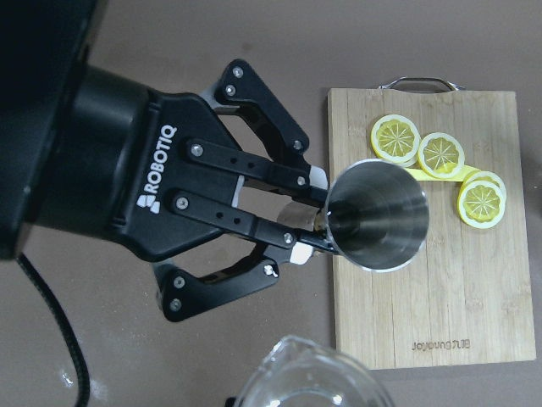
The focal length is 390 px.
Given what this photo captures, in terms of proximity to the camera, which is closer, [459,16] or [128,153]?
[128,153]

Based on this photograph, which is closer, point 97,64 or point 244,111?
point 244,111

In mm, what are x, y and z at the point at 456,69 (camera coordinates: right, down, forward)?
(238, -172, 506)

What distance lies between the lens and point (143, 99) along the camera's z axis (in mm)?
168

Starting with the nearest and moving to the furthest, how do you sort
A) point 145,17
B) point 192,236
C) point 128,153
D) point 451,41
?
point 128,153 → point 192,236 → point 145,17 → point 451,41

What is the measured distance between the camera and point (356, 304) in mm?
447

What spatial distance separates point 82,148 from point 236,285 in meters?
0.09

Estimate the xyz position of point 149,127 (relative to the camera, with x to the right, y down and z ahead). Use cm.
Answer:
(-5.5, -3.4, 17.6)

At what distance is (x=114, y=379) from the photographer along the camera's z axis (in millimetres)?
429

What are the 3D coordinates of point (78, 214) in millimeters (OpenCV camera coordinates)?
(-82, 5, 165)

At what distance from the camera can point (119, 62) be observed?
0.46 meters

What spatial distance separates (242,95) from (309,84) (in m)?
0.31

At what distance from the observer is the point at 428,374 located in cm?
46.4

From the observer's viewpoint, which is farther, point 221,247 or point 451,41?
point 451,41

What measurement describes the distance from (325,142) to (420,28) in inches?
7.84

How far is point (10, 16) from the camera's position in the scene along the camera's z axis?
11.1cm

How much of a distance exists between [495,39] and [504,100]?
3.60 inches

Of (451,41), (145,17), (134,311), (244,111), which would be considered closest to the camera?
(244,111)

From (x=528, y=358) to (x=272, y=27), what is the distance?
0.51m

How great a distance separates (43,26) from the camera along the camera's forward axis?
114 mm

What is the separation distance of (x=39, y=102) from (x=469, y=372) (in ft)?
1.72

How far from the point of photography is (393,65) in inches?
19.60

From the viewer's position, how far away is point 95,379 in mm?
427
